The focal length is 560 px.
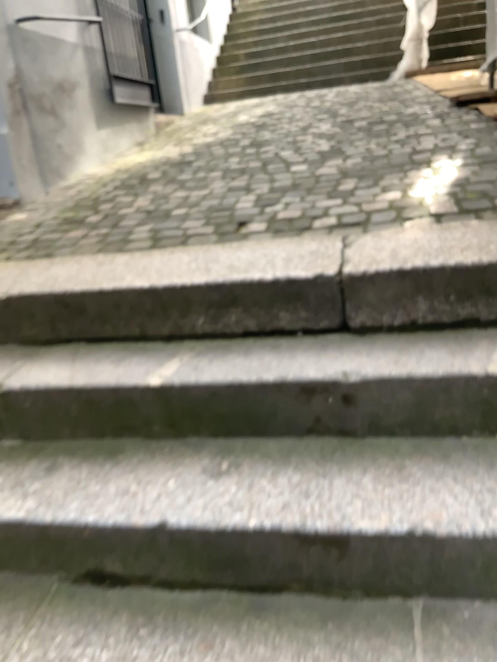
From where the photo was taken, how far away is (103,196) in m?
2.92

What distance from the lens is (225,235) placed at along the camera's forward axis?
2002mm

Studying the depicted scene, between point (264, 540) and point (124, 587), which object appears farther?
point (124, 587)

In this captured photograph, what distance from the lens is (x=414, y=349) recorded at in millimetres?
1346

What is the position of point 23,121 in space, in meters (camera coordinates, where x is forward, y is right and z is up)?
(2.90, -1.16, 1.05)

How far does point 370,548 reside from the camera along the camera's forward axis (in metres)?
1.04

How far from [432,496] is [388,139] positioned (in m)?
2.51

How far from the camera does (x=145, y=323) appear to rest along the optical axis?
63.6 inches

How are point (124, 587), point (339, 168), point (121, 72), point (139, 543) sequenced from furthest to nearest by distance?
1. point (121, 72)
2. point (339, 168)
3. point (124, 587)
4. point (139, 543)

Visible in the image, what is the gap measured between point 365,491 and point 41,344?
109 cm

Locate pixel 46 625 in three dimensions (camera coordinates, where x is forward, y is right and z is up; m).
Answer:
(1.13, -0.40, -0.61)

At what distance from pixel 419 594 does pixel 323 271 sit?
78cm

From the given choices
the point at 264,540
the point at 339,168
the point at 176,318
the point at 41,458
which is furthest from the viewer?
the point at 339,168

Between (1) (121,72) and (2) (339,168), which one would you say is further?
(1) (121,72)

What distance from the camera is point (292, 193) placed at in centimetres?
239

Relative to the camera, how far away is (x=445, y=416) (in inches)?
49.1

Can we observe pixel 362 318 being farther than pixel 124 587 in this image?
Yes

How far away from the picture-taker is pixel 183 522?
1117 mm

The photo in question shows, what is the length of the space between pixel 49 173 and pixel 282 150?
1359 millimetres

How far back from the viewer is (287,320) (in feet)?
4.89

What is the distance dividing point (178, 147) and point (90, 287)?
2591mm

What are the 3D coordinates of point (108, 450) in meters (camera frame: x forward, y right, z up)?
(1.41, -0.35, -0.32)

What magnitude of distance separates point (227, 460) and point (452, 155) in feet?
6.52
